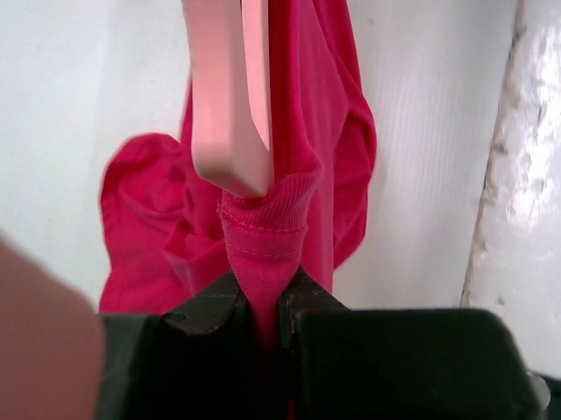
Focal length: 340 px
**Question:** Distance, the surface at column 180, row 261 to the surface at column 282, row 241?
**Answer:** around 233 mm

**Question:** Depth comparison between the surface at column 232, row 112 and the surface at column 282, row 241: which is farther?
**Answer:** the surface at column 282, row 241

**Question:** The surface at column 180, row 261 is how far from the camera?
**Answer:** around 308 mm

